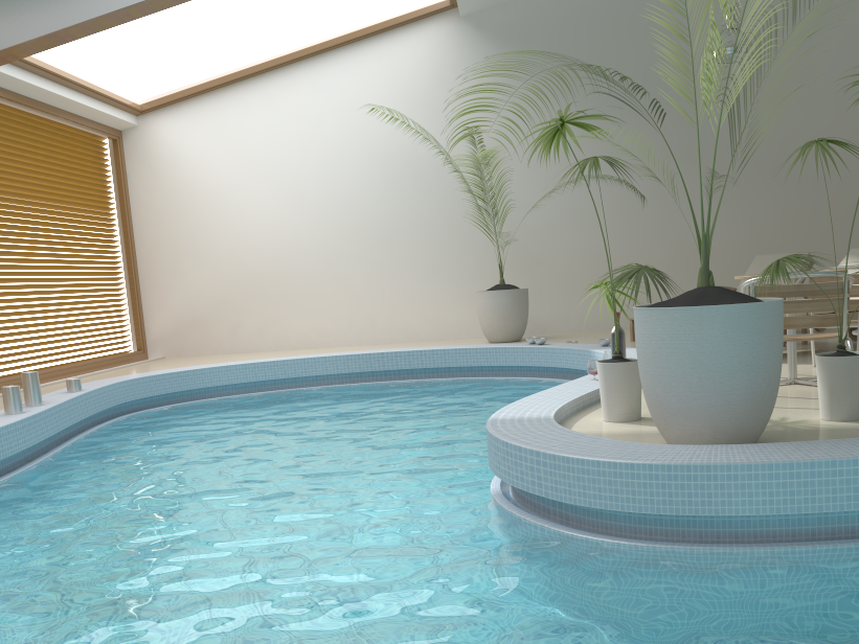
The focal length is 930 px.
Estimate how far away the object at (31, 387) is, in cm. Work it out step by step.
Edges: (28, 371), (34, 406)
Actual span ~ 26.4 cm
Span in pixels = sqrt((34 - 28)**2 + (406 - 371)**2) = 36 px
Depth = focal length * actual span / span in pixels = 930 * 26.4 / 36 = 682.0 cm
